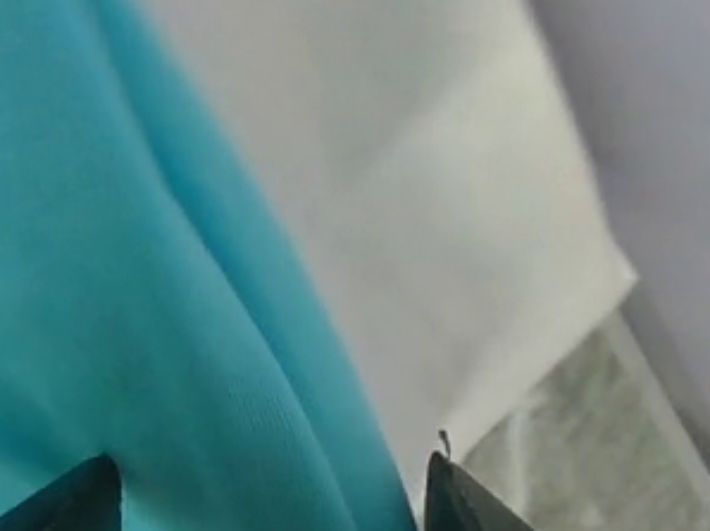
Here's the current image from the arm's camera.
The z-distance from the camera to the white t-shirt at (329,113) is 7.3 in.
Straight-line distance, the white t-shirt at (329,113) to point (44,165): 2.5 in.
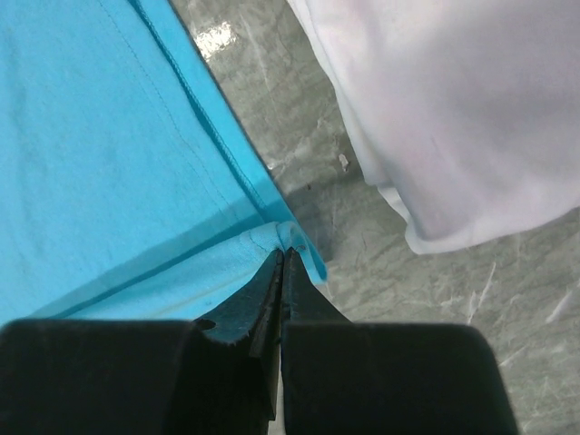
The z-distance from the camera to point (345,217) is 7.2 in.
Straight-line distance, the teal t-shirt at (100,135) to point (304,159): 3.9 in.
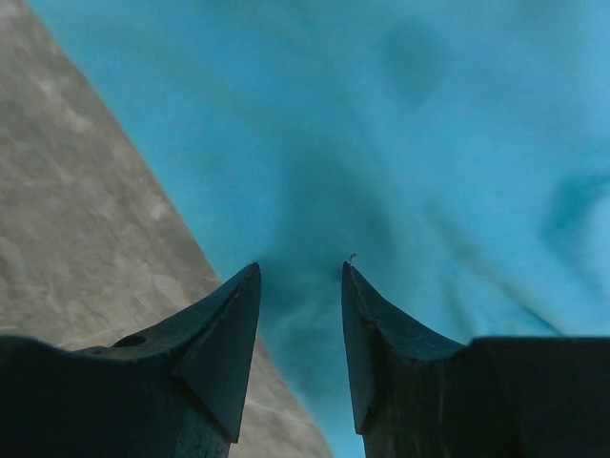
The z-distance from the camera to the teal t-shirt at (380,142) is 5.4 in.
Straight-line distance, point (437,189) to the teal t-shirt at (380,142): 1.1 in.
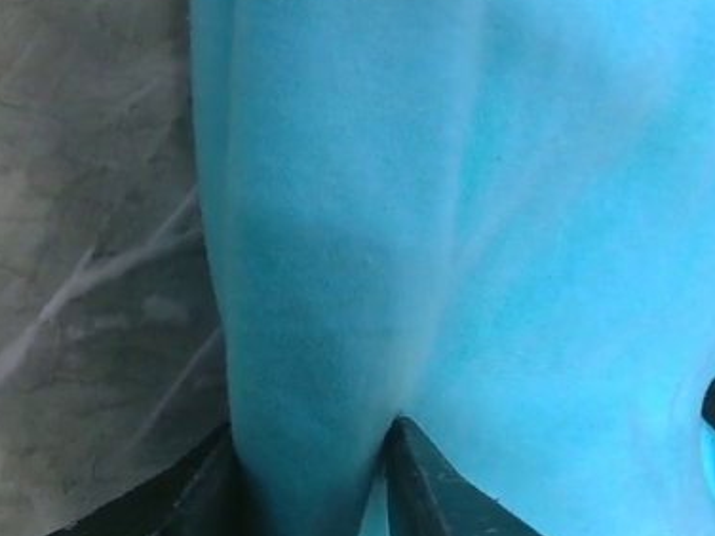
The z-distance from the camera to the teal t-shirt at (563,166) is 5.9 in.
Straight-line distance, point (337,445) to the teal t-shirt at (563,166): 2.8 in.
